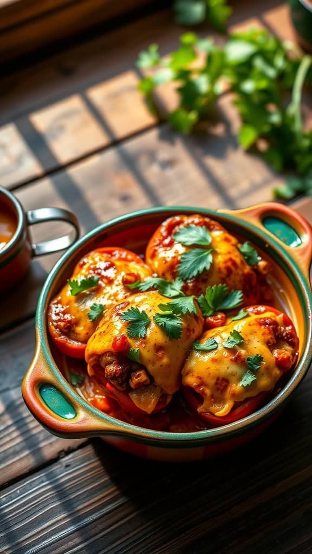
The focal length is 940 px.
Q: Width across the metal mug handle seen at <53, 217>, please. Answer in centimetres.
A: Around 3.5 centimetres across.
